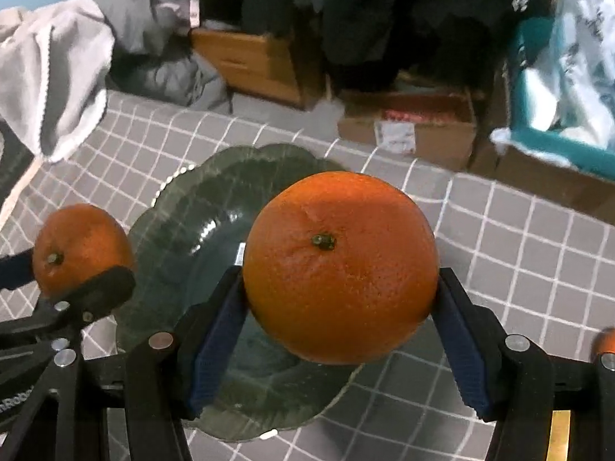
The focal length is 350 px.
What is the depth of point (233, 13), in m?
0.838
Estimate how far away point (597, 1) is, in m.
0.346
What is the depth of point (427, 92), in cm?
71.6
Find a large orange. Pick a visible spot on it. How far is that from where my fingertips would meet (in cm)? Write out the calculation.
Where the fingertips would meet: at (341, 282), depth ≈ 12.9 cm
Large orange: at (340, 270), depth ≈ 8.9 cm
Ahead = object depth - fingertip depth = 8.9 - 12.9 = -4.0 cm
Right of the fingertips ≈ -0.1 cm
Down from the fingertips ≈ -1.5 cm
Straight-line distance = sqrt(ahead^2 + right^2 + down^2) = sqrt((-4.0)^2 + (-0.1)^2 + (-1.5)^2) = 4.3 cm
